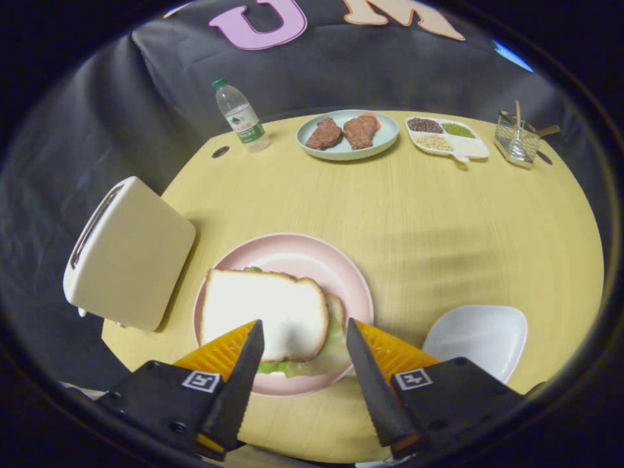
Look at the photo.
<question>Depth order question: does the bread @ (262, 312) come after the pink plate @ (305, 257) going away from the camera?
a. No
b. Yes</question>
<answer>a</answer>
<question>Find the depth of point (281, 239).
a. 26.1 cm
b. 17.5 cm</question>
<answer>a</answer>
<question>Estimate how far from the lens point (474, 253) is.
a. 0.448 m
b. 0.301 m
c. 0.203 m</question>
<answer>c</answer>
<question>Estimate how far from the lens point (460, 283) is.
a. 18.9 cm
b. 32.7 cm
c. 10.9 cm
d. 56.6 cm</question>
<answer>a</answer>
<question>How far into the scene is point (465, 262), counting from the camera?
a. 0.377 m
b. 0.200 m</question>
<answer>b</answer>
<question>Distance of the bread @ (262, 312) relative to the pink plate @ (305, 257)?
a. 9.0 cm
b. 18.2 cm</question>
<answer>a</answer>
